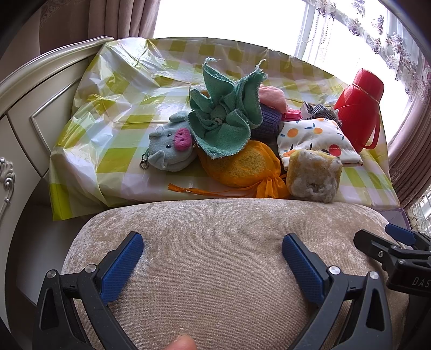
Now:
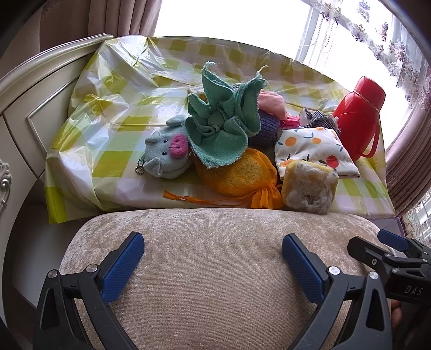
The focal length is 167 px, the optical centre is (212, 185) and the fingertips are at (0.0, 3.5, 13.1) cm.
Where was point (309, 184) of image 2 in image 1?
[313, 172]
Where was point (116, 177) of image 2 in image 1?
[120, 172]
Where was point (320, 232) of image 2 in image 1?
[326, 221]
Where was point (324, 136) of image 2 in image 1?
[325, 126]
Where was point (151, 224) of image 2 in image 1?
[156, 215]
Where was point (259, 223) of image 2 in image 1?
[265, 213]
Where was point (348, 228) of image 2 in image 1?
[354, 216]
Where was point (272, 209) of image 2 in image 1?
[278, 199]
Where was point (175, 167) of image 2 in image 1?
[179, 160]
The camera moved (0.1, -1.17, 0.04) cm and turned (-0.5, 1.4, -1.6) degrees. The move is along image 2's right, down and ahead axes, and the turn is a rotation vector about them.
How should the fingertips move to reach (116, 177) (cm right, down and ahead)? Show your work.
In image 1: (120, 172)
Lens distortion: too large to triangulate
Depth ~ 19.9 cm
Right of the camera ~ -13.1 cm
Down from the camera ~ -1.2 cm
From the fingertips = (right, down, depth) - fingertips = (-13.1, -1.2, 19.9) - (0.0, 3.5, 13.1) = (-13.1, -4.7, 6.8) cm
Between the fingers? no
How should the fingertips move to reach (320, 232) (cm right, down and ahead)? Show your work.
In image 1: (326, 221)
Lens distortion: too large to triangulate
Depth ~ 12.8 cm
Right of the camera ~ 10.1 cm
Down from the camera ~ 4.4 cm
From the fingertips = (right, down, depth) - fingertips = (10.1, 4.4, 12.8) - (0.0, 3.5, 13.1) = (10.1, 0.9, -0.3) cm
Between the fingers? no
